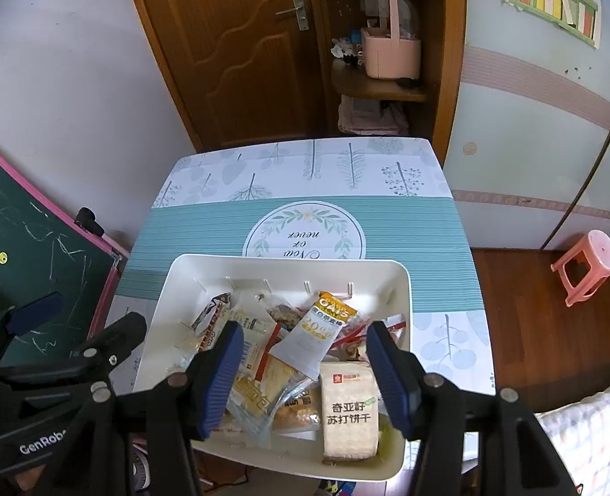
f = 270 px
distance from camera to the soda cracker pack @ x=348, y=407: 240 mm
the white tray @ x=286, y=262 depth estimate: 339 mm
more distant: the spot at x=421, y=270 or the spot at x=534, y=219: the spot at x=534, y=219
